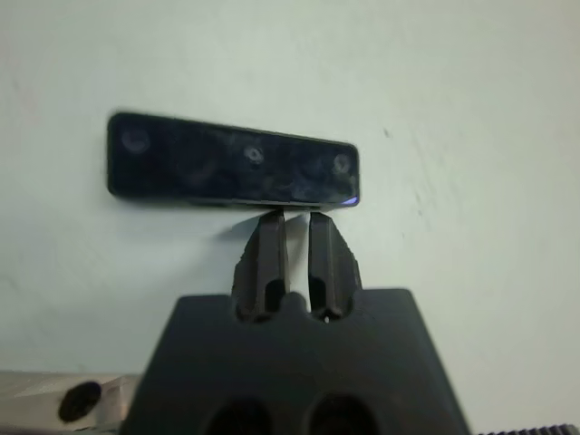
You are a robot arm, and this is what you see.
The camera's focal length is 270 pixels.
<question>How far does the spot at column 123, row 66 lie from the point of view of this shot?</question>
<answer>about 9.4 cm</answer>
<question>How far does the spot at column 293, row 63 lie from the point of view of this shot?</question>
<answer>about 12.0 cm</answer>
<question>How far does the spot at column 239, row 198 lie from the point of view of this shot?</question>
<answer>about 10.1 cm</answer>
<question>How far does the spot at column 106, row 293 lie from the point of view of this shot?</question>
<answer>about 9.1 cm</answer>
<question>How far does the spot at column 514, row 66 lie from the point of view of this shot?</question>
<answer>about 18.4 cm</answer>
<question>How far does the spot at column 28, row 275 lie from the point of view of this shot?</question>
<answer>about 8.3 cm</answer>
